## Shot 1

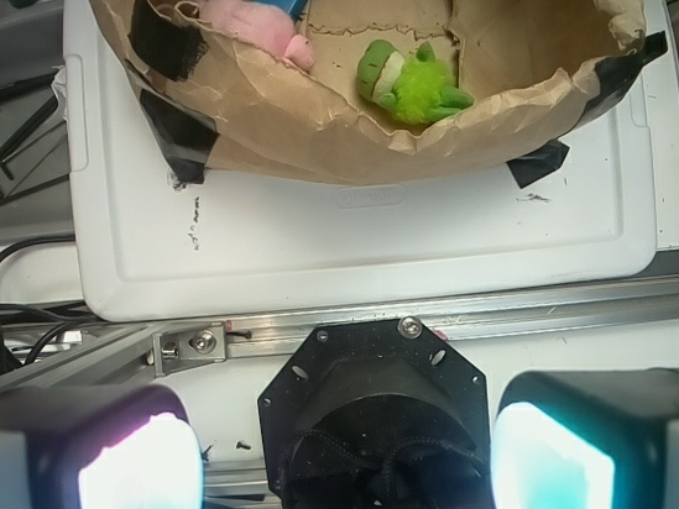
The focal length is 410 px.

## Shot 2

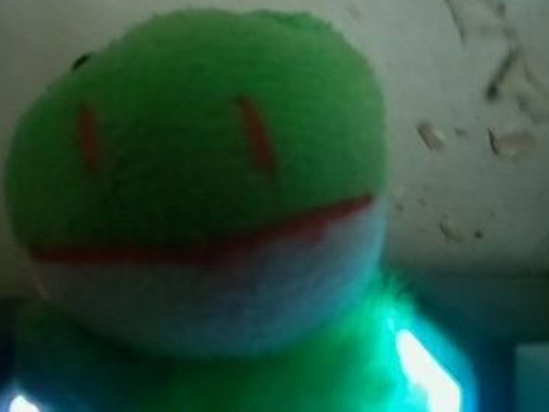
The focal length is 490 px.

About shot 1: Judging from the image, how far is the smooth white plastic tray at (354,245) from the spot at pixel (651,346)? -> The distance is about 0.214 metres.
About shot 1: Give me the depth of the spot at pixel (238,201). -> I'd say 0.279 metres.
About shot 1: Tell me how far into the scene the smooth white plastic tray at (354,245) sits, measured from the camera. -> It's about 0.272 metres away.
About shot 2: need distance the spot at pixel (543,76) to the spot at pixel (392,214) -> They're about 0.027 metres apart.
